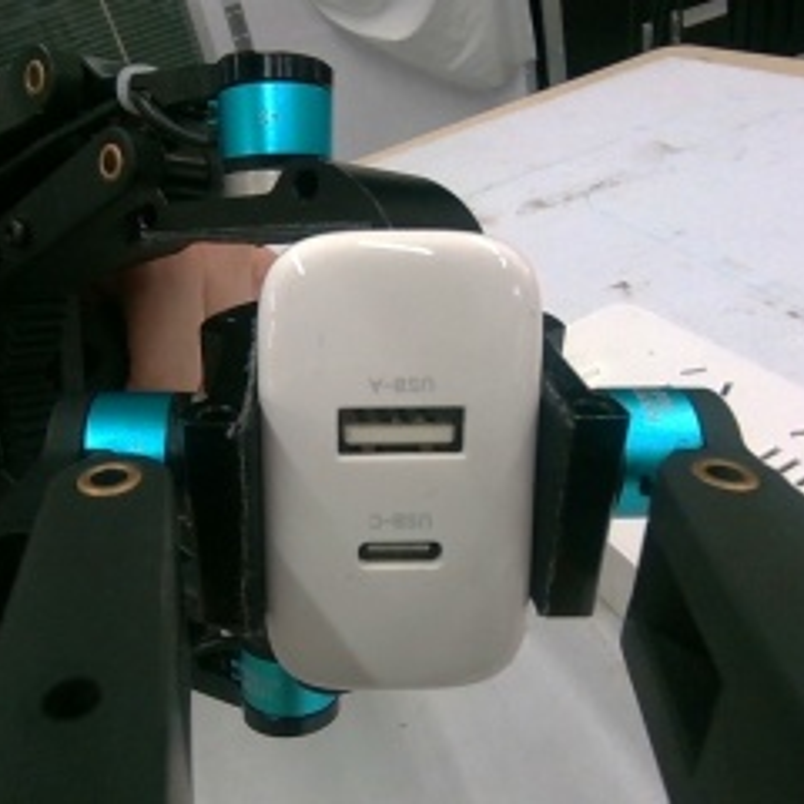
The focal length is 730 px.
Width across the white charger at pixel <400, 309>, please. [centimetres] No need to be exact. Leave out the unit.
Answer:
3
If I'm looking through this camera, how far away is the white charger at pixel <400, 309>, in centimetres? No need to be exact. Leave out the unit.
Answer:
8
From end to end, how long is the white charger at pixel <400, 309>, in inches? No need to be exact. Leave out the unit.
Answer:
2
